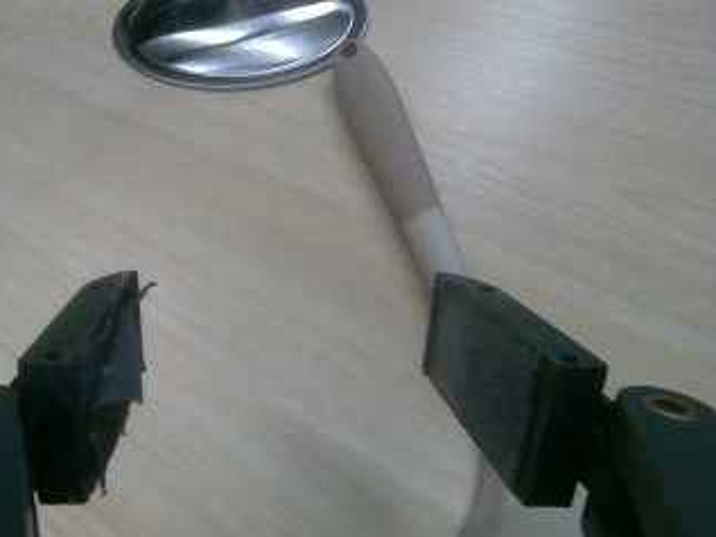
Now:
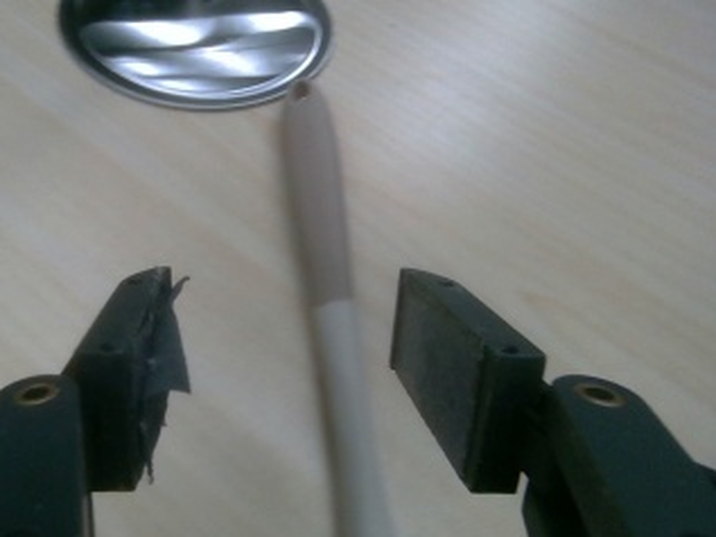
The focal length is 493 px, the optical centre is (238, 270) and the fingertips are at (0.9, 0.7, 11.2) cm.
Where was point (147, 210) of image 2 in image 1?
[224, 173]
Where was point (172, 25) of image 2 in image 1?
[219, 30]
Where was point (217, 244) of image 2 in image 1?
[297, 191]
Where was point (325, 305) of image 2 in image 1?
[414, 218]
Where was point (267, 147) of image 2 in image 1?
[325, 107]
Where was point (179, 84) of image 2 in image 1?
[232, 70]
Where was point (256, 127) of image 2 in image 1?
[311, 93]
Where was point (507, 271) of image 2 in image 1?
[599, 175]
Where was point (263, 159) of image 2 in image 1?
[323, 117]
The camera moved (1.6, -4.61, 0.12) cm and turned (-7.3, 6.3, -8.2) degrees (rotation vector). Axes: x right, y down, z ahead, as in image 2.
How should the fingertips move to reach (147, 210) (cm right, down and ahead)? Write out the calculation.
In image 1: (224, 173)
Lens distortion: small
Corrected for the turn = (224, 173) rotated by (7.3, -6.3, 8.2) degrees = (187, 100)
Parallax in y = 100 - 210 = -110 px
Pixels from centre = 100 - 270 = -170 px
Depth = (focal length * move down - pixels from centre * move ahead) / parallax = (493 * (-4.61) - (-170) * 0.12) / (-110) = (-2272.73 - (-20.4)) / (-110) = -2252.33 / (-110) = 20.5 cm
Right of the camera = (x - centre x) * depth / focal length = (147 - 238) * 20.5 / 493 = -3.8 cm
Down from the camera = (y - centre y) * depth / focal length = (210 - 270) * 20.5 / 493 = -2.5 cm
From the fingertips = (right, down, depth) - fingertips = (-3.8, -2.5, 20.5) - (0.9, 0.7, 11.2) = (-4.7, -3.2, 9.3) cm
Between the fingers? no
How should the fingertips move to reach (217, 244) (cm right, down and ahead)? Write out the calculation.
In image 1: (297, 191)
Lens distortion: small
Corrected for the turn = (297, 191) rotated by (7.3, -6.3, 8.2) degrees = (259, 132)
Parallax in y = 132 - 244 = -112 px
Pixels from centre = 132 - 270 = -138 px
Depth = (focal length * move down - pixels from centre * move ahead) / parallax = (493 * (-4.61) - (-138) * 0.12) / (-112) = (-2272.73 - (-16.56)) / (-112) = -2256.17 / (-112) = 20.1 cm
Right of the camera = (x - centre x) * depth / focal length = (217 - 238) * 20.1 / 493 = -0.9 cm
Down from the camera = (y - centre y) * depth / focal length = (244 - 270) * 20.1 / 493 = -1.1 cm
From the fingertips = (right, down, depth) - fingertips = (-0.9, -1.1, 20.1) - (0.9, 0.7, 11.2) = (-1.8, -1.8, 8.9) cm
Between the fingers? no
